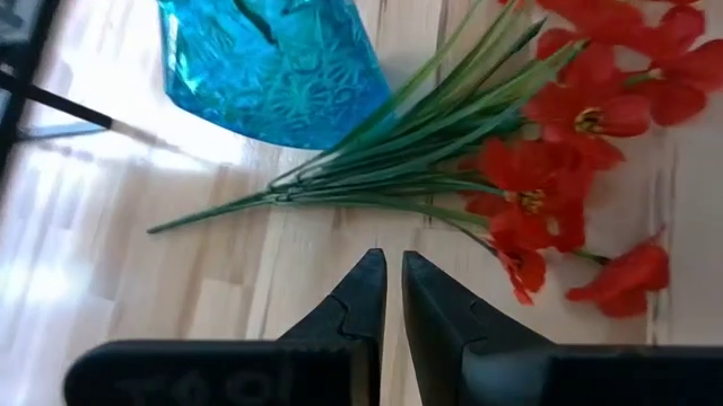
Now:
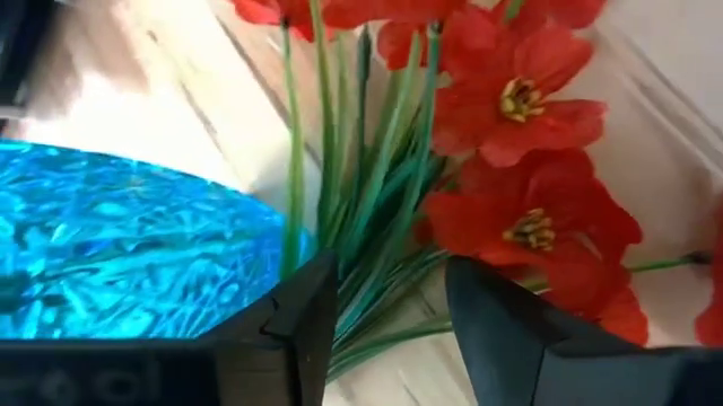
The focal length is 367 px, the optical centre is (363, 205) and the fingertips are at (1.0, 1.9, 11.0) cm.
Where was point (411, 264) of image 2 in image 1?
[441, 178]
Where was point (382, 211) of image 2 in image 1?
[455, 132]
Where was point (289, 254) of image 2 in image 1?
[370, 121]
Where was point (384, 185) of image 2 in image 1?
[466, 119]
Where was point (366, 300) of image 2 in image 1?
[386, 176]
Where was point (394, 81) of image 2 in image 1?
[530, 64]
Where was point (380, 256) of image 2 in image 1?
[422, 156]
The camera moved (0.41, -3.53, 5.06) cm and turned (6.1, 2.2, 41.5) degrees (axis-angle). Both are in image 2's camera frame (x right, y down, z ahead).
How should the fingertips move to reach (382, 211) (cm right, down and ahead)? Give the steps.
Match in image 1: (455, 132)
Lens distortion: small
With the camera's turn undone = (455, 132) rotated by (-6.1, -2.2, -41.5) degrees = (384, 133)
Parallax in y = 133 − 211 = -78 px
Pixels from centre = 133 − 205 = -72 px
Depth = (focal length × move down − pixels from centre × move ahead) / parallax = (367 × (-3.53) − (-72) × 5.06) / (-78) = (-1295.51 − (-364.32)) / (-78) = -931.19 / (-78) = 11.9 cm
Right of the camera = (x − centre x) × depth / focal length = (382 − 363) × 11.9 / 367 = 0.6 cm
Down from the camera = (y − centre y) × depth / focal length = (211 − 205) × 11.9 / 367 = 0.2 cm
From the fingertips = (right, down, depth) − fingertips = (0.6, 0.2, 11.9) − (1.0, 1.9, 11.0) = (-0.4, -1.7, 0.9) cm
Between the fingers? no
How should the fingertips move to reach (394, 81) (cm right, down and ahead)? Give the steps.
Match in image 1: (530, 64)
Lens distortion: small
With the camera's turn undone = (530, 64) rotated by (-6.1, -2.2, -41.5) degrees = (393, 40)
Parallax in y = 40 − 81 = -41 px
Pixels from centre = 40 − 205 = -165 px
Depth = (focal length × move down − pixels from centre × move ahead) / parallax = (367 × (-3.53) − (-165) × 5.06) / (-41) = (-1295.51 − (-834.9)) / (-41) = -460.61 / (-41) = 11.2 cm
Right of the camera = (x − centre x) × depth / focal length = (394 − 363) × 11.2 / 367 = 0.9 cm
Down from the camera = (y − centre y) × depth / focal length = (81 − 205) × 11.2 / 367 = -3.8 cm
From the fingertips = (right, down, depth) − fingertips = (0.9, -3.8, 11.2) − (1.0, 1.9, 11.0) = (-0.1, -5.7, 0.2) cm
Between the fingers? no
